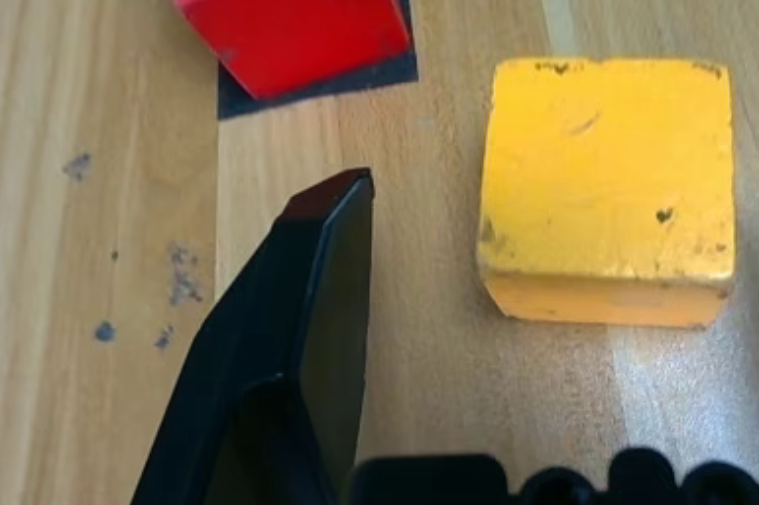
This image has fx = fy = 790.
The yellow block near (x=606, y=223) appears at a camera distance of 5.1 inches.
The estimated width of the yellow block near (x=606, y=223) is 1.6 inches.
